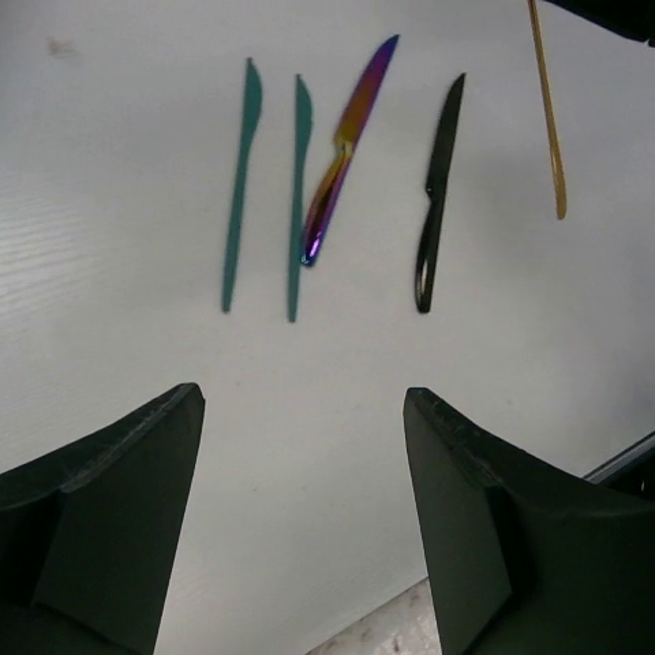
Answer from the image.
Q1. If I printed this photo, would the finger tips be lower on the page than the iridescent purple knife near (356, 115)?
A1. yes

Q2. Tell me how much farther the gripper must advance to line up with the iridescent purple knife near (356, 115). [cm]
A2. 31.4

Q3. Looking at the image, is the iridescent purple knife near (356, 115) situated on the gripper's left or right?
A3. right

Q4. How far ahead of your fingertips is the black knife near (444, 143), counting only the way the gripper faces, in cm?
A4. 32.3

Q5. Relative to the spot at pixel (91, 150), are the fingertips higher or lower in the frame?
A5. lower

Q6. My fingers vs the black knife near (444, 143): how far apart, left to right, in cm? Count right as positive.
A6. +10.5

